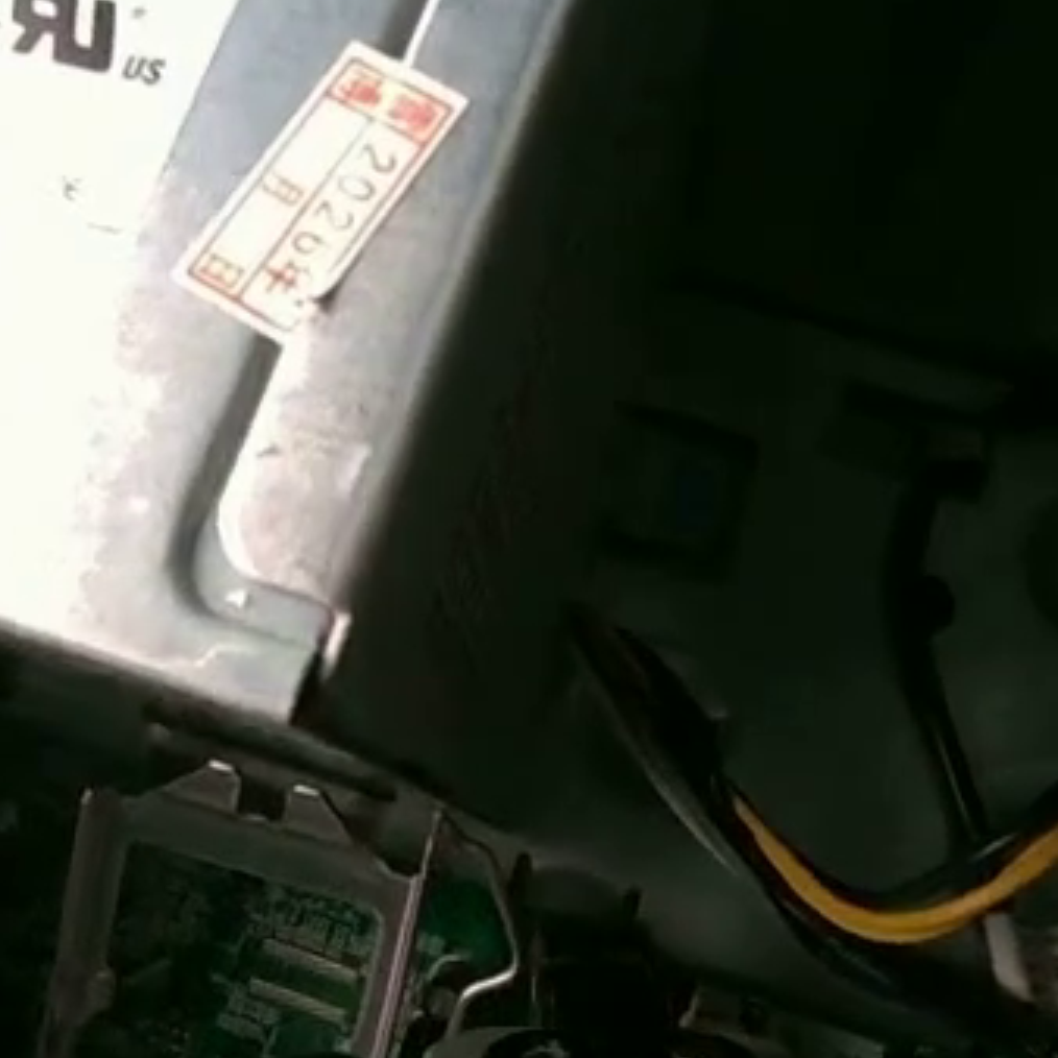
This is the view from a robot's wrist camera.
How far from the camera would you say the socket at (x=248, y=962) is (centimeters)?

18.3

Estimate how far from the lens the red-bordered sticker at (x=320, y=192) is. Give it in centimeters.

5.8

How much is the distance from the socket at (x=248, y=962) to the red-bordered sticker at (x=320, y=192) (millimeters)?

154

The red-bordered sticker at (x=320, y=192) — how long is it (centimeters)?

1.5

